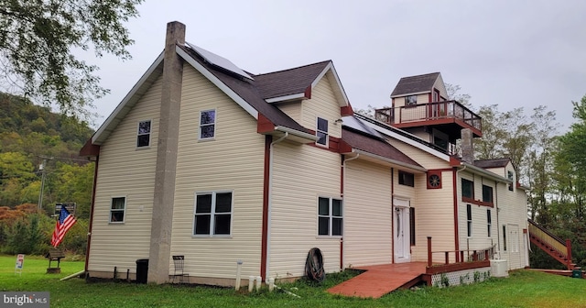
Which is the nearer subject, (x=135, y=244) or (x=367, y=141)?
(x=135, y=244)

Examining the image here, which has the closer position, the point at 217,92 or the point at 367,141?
the point at 217,92

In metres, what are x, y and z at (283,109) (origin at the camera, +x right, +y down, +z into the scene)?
(-0.30, -1.39, 14.72)

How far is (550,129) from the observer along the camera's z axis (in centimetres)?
3956

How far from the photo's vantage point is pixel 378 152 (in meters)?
17.6

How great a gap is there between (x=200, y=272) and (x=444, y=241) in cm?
1075

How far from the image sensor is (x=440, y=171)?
19891mm

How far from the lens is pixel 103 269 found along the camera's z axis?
15.4 metres

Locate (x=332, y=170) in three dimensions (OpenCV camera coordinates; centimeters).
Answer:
(129, 52, 1522)

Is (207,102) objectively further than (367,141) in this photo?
No

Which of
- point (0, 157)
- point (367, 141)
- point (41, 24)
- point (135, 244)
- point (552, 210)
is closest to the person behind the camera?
point (41, 24)

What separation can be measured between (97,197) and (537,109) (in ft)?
121

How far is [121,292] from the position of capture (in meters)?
11.9

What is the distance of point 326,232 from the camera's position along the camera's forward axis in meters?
14.7

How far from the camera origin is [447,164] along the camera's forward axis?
1966 cm

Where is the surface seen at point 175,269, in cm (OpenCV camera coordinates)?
(-339, 331, 1353)

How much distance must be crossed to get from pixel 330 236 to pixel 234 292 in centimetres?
415

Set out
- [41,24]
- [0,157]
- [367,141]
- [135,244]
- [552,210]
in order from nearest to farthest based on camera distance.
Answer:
1. [41,24]
2. [135,244]
3. [367,141]
4. [552,210]
5. [0,157]

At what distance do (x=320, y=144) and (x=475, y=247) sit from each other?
10.3m

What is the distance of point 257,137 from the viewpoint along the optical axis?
1298 cm

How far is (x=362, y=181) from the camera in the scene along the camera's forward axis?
16578 mm

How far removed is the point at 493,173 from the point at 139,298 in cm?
1834

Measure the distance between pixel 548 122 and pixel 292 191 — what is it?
34329mm
